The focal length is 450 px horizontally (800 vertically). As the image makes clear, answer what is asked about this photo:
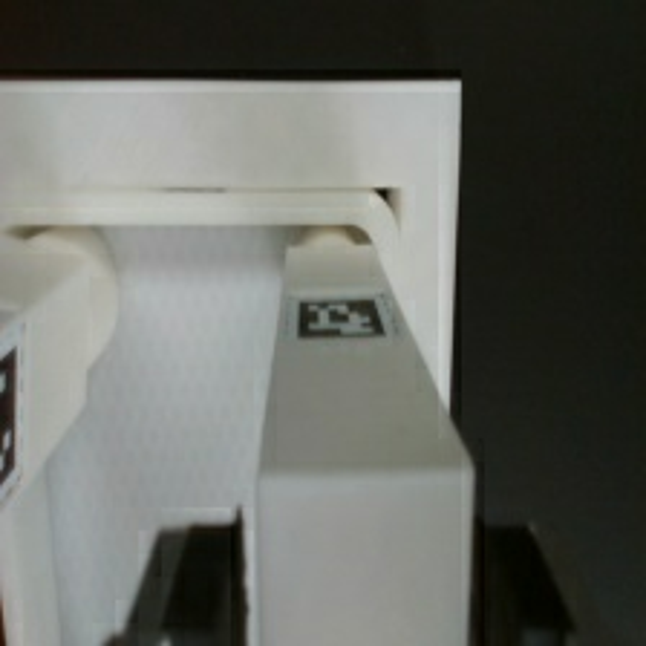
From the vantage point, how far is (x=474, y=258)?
0.642 feet

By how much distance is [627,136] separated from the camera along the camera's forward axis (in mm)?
192

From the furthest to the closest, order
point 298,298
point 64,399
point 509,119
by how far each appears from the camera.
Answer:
point 509,119 → point 64,399 → point 298,298

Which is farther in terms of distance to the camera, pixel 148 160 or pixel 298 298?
pixel 148 160

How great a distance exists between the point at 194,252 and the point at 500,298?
0.430 feet

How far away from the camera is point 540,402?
207mm

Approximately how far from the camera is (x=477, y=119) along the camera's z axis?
0.188 meters

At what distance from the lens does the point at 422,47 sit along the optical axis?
182 millimetres

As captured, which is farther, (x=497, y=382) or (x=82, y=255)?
(x=497, y=382)

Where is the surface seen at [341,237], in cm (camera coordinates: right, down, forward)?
(0.5, -1.7, 17.1)

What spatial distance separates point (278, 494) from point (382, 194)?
0.122 m

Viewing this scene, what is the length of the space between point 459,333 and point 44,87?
16.7 cm

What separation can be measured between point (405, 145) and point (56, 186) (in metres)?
0.121

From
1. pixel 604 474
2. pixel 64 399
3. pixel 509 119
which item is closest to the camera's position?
pixel 64 399

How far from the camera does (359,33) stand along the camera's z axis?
0.180 metres

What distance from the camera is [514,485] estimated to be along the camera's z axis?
0.213m

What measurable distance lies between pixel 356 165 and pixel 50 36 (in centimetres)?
12.1

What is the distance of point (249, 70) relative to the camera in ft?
0.591

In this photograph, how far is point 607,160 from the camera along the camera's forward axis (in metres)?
0.193

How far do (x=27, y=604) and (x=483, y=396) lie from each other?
7.98 inches

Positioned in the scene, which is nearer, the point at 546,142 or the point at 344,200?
the point at 344,200

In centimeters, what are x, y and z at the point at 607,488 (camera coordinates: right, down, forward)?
(13.2, 4.5, 21.5)

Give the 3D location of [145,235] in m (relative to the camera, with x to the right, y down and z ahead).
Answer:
(-0.074, -0.019, 0.186)
